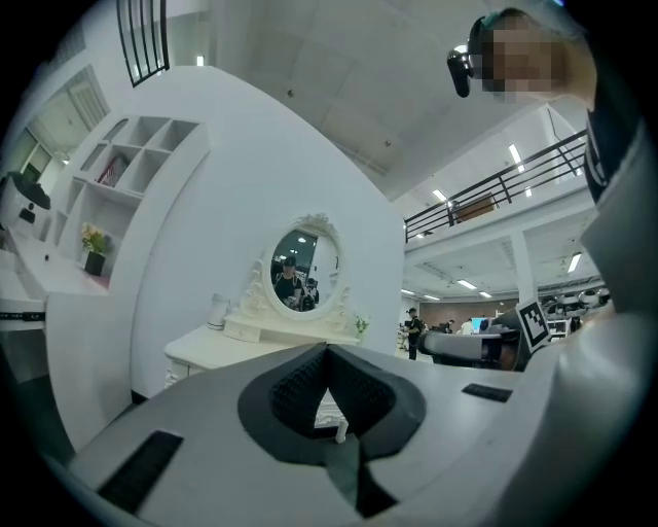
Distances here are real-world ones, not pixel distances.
From point [214, 363], how far is point [338, 296]?

around 780 mm

Need to know how much deeper point [407, 177] is than point [368, 287].

around 3136 mm

I want to know how far point [338, 296] is from the camera.

around 1016 mm

Does the camera see point [214, 363] from a shorter distance than point [367, 142]?

yes

please estimate depth for point [464, 300]

around 5002 mm

i need the depth for point [251, 300]

around 792 mm

